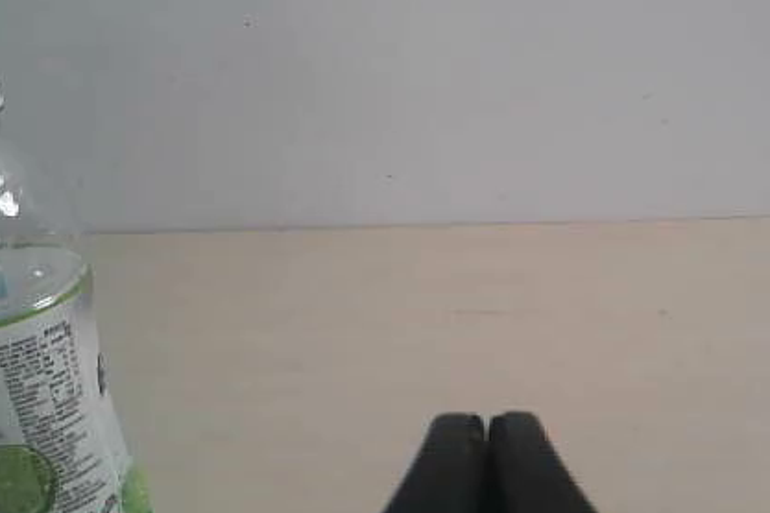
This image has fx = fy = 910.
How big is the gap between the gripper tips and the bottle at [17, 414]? Around 26.4 centimetres
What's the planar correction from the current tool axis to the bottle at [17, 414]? Left 16.2 centimetres, down 10.1 centimetres
